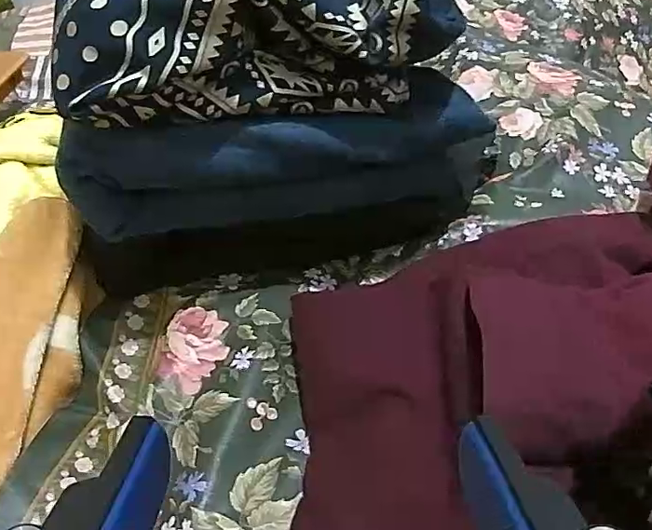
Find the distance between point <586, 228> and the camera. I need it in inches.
Roughly 12.9 in

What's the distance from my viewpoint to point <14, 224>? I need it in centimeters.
Roughly 34.3 cm

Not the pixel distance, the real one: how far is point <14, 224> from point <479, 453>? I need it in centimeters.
Roughly 34.6 cm

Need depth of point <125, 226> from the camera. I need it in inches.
Roughly 12.4 in

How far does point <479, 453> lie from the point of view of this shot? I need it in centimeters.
Roughly 9.6 cm

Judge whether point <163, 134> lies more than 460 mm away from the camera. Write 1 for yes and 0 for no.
0

